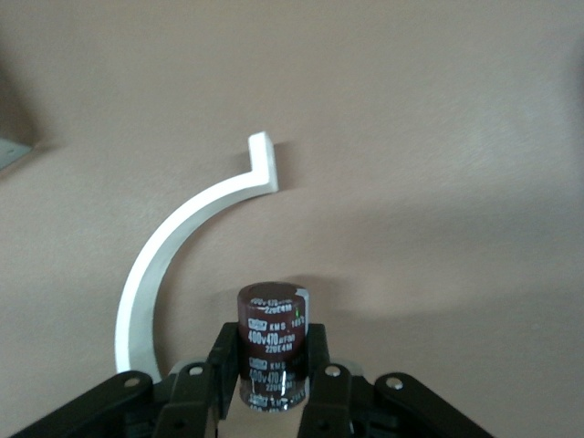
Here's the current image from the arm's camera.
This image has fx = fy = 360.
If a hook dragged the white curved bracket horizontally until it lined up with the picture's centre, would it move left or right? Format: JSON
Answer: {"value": "right"}
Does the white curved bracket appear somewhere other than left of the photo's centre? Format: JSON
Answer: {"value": "no"}
